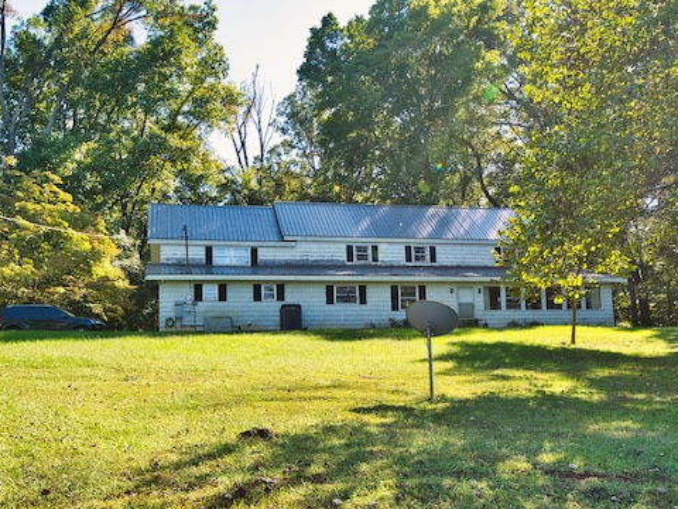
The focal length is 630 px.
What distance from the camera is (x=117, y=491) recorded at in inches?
222

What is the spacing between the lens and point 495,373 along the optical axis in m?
15.1

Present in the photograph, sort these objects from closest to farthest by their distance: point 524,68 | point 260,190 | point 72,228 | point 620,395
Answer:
point 620,395 → point 524,68 → point 72,228 → point 260,190

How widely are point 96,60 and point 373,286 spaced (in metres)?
23.7

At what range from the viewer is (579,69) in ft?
51.3

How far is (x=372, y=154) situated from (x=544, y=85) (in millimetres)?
30203

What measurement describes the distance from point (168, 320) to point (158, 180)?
15028 mm

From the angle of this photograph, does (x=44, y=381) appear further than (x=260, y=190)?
No

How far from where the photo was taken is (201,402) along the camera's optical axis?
1041 centimetres

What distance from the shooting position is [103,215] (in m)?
37.5

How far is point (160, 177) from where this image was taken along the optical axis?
39784 millimetres

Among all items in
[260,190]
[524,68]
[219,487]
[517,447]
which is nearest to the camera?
[219,487]

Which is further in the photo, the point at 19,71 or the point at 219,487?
the point at 19,71

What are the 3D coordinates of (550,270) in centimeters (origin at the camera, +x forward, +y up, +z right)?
(1677, -43, 563)

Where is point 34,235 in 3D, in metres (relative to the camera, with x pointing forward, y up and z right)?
(28.53, 0.86, -13.68)

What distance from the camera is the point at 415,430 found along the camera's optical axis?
8372 mm

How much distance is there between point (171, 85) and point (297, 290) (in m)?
19.0

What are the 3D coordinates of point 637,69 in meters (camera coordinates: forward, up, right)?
(13.93, 4.09, 6.63)

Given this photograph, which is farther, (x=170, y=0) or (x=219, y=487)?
(x=170, y=0)

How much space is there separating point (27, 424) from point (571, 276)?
13910 millimetres

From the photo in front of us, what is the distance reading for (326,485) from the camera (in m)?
5.83

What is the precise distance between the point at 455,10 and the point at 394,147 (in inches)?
384

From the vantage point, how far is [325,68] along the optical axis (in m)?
47.5
